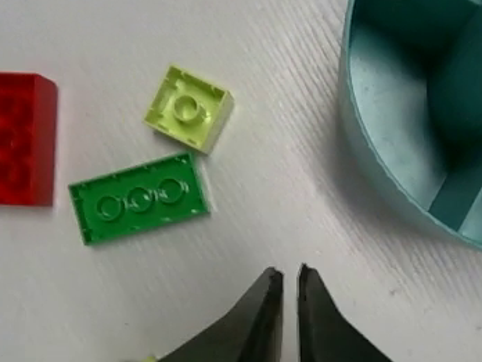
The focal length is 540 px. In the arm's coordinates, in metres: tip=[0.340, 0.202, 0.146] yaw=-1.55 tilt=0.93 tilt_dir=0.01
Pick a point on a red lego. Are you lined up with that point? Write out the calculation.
Red lego: pixel (13, 104)
Going straight down, the gripper lands at: (297, 263)
Offset right in the image ≈ -0.138 m
Offset up in the image ≈ 0.077 m
Image right, in the arm's axes = (cos(yaw), sin(yaw)) = (cos(-1.55), sin(-1.55)) = (0.021, -1.000)
Image up, in the arm's axes = (-sin(yaw), cos(yaw)) = (1.000, 0.021)
Move = offset right × image right + offset up × image up = -0.138 × (0.021, -1.000) + 0.077 × (1.000, 0.021) = (0.074, 0.140) m
New position = tip + move = (0.340, 0.202) + (0.074, 0.140) = (0.414, 0.342) m
Length of the move = √(0.074² + 0.140²) = 0.158 m
Lined up (within 0.02 m)? 0.158 ≥ 0.02, so no
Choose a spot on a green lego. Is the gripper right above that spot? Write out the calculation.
Green lego: pixel (144, 197)
Going straight down, the gripper lands at: (297, 263)
Offset right in the image ≈ -0.077 m
Offset up in the image ≈ 0.034 m
Image right, in the arm's axes = (cos(yaw), sin(yaw)) = (cos(-1.55), sin(-1.55)) = (0.021, -1.000)
Image up, in the arm's axes = (-sin(yaw), cos(yaw)) = (1.000, 0.021)
Move = offset right × image right + offset up × image up = -0.077 × (0.021, -1.000) + 0.034 × (1.000, 0.021) = (0.032, 0.078) m
New position = tip + move = (0.340, 0.202) + (0.032, 0.078) = (0.372, 0.280) m
Length of the move = √(0.032² + 0.078²) = 0.084 m
Lined up (within 0.02 m)? 0.084 ≥ 0.02, so no
